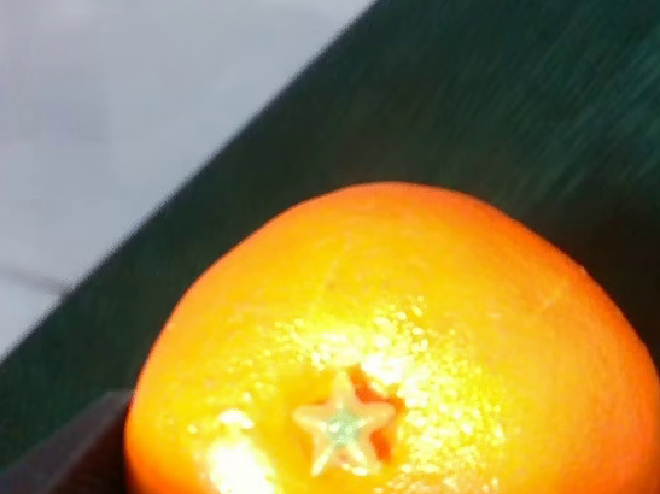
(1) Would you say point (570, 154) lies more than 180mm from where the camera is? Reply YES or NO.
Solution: YES
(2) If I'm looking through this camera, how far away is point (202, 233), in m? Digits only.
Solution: 0.304
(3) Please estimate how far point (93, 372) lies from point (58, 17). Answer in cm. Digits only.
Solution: 16.0
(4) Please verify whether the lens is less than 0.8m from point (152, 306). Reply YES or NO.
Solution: YES
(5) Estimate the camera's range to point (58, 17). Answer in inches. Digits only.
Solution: 13.3
